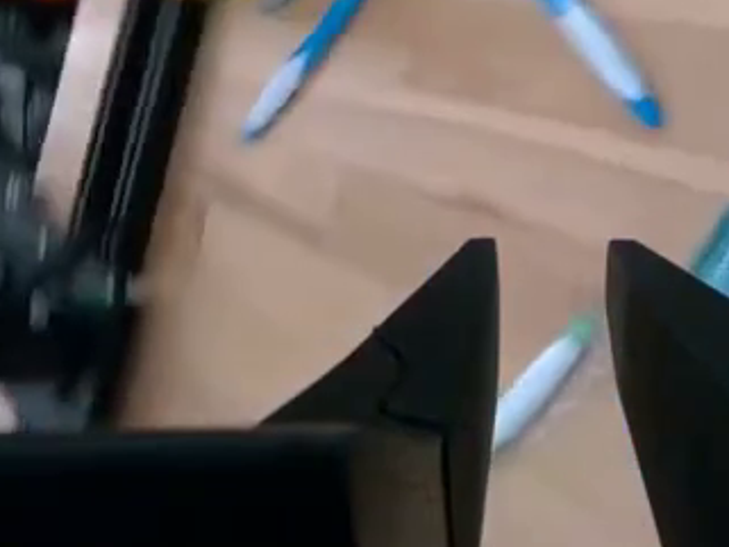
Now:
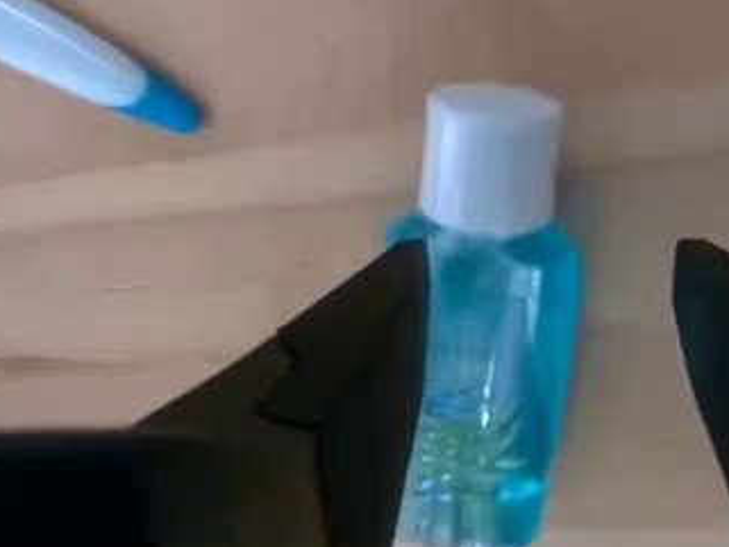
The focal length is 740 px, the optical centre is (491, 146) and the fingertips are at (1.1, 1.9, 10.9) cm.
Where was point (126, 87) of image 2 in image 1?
[636, 94]
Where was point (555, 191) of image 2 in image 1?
out of view
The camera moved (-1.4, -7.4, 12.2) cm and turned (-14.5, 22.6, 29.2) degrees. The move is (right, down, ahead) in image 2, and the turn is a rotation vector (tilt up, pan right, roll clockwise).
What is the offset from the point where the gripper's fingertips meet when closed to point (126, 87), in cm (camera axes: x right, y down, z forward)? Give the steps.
Match in image 1: (636, 94)
Lens distortion: small
Corrected for the turn = (636, 94) rotated by (14.5, -22.6, -29.2) degrees = (254, -91)
Shift in y = -91 - 87 = -178 px
Pixels from centre = -91 - 146 = -237 px
Depth = (focal length * move down - pixels from centre * move ahead) / shift = (740 * (-7.4) - (-237) * 12.2) / (-178) = (-5476 - (-2891.4)) / (-178) = -2584.6 / (-178) = 14.5 cm
Right of the camera = (x - centre x) * depth / focal length = (126 - 491) * 14.5 / 740 = -7.2 cm
Down from the camera = (y - centre y) * depth / focal length = (87 - 146) * 14.5 / 740 = -1.2 cm
From the fingertips = (right, down, depth) - fingertips = (-7.2, -1.2, 14.5) - (1.1, 1.9, 10.9) = (-8.3, -3.1, 3.6) cm
Between the fingers? no
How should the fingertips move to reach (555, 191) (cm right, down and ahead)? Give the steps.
Match in image 1: out of view, so can't triangulate
Estimated depth: about 13.7 cm
Right of the camera = (x - centre x) * depth / focal length = (555 - 491) * 13.7 / 740 = 1.2 cm
Down from the camera = (y - centre y) * depth / focal length = (191 - 146) * 13.7 / 740 = 0.8 cm
From the fingertips = (right, down, depth) - fingertips = (1.2, 0.8, 13.7) - (1.1, 1.9, 10.9) = (0.1, -1.1, 2.8) cm
Between the fingers? no
